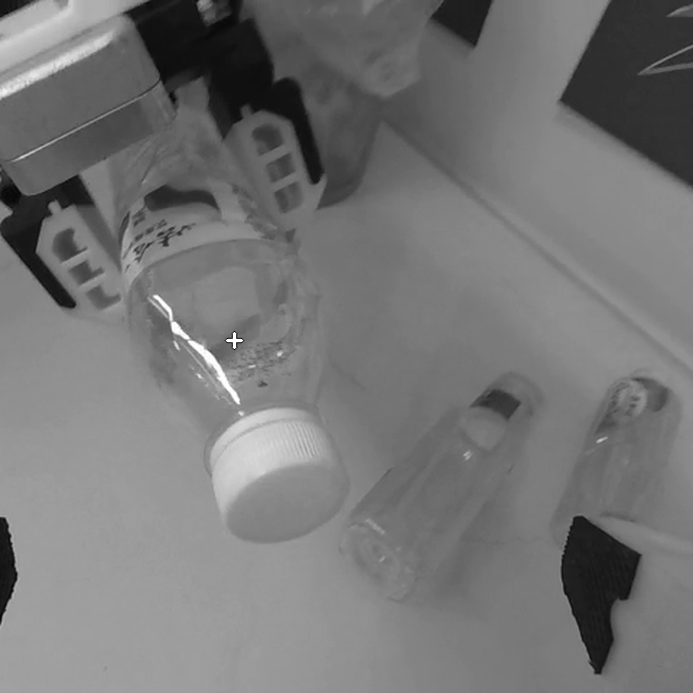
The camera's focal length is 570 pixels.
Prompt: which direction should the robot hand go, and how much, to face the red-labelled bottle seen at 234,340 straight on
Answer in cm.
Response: left: 1.4, up: 0.8

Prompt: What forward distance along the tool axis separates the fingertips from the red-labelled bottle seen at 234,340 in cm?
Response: 6.2

